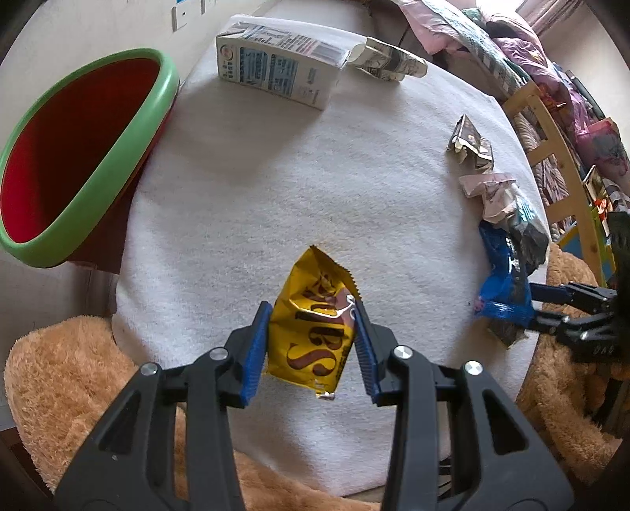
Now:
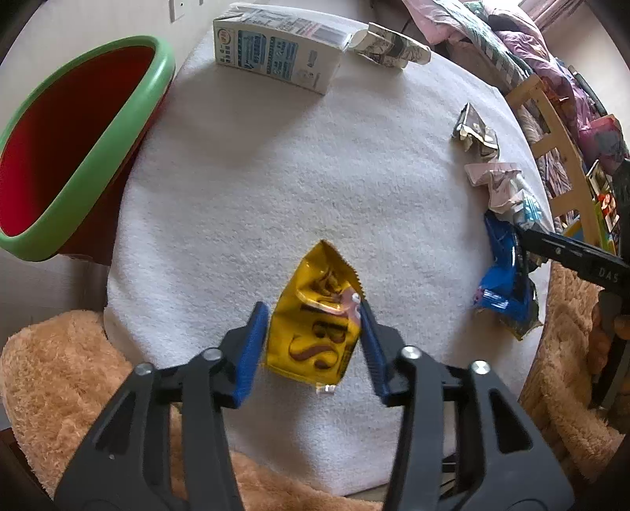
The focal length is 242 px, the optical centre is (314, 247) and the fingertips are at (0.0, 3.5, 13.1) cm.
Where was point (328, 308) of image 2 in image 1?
[323, 315]
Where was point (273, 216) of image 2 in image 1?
[275, 230]
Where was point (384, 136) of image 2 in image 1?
[380, 151]
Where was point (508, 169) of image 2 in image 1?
[502, 180]
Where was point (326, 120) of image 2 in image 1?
[325, 136]
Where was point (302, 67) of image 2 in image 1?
[302, 83]
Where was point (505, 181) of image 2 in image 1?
[499, 192]
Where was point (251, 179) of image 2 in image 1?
[253, 194]
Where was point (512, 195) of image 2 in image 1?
[507, 204]
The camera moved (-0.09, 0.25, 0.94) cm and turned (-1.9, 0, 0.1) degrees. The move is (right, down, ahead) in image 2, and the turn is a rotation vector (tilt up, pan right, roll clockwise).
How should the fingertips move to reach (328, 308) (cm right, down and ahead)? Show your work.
In image 1: (323, 315)
Lens distortion: small
Corrected for the turn = (323, 315) rotated by (1.9, 0, -0.1) degrees = (323, 306)
Parallax in x = 323 - 328 = -5 px, too small to triangulate
Depth by eye: about 10.3 cm
Right of the camera = (x - centre x) * depth / focal length = (328 - 314) * 10.3 / 242 = 0.6 cm
Down from the camera = (y - centre y) * depth / focal length = (308 - 247) * 10.3 / 242 = 2.6 cm
From the fingertips = (right, down, depth) - fingertips = (0.6, 2.6, 10.3) - (0.0, 3.5, 13.1) = (0.6, -0.9, -2.8) cm
Would closing now pinch that exact spot? maybe
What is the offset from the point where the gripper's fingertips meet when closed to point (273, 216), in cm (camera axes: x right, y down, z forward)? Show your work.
In image 1: (275, 230)
Lens distortion: small
Corrected for the turn = (275, 230) rotated by (1.9, 0, -0.1) degrees = (275, 222)
Parallax in y = 222 - 216 = 6 px, too small to triangulate
Depth by eye: about 14.2 cm
Right of the camera = (x - centre x) * depth / focal length = (273 - 314) * 14.2 / 242 = -2.4 cm
Down from the camera = (y - centre y) * depth / focal length = (216 - 247) * 14.2 / 242 = -1.8 cm
From the fingertips = (right, down, depth) - fingertips = (-2.4, -1.8, 14.2) - (0.0, 3.5, 13.1) = (-2.4, -5.3, 1.1) cm
Would closing now pinch that exact spot? no
